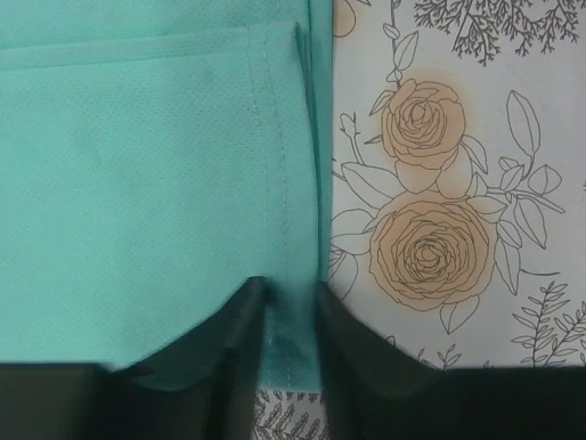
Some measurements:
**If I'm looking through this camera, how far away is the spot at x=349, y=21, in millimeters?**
140 mm.

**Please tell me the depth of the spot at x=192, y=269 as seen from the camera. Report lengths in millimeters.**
154 mm.

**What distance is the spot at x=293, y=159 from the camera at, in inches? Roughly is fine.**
6 in.

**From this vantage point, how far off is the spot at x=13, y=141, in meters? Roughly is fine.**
0.16 m.

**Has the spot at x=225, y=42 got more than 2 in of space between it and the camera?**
Yes.

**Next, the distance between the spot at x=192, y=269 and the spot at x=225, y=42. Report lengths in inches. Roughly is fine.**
3 in.

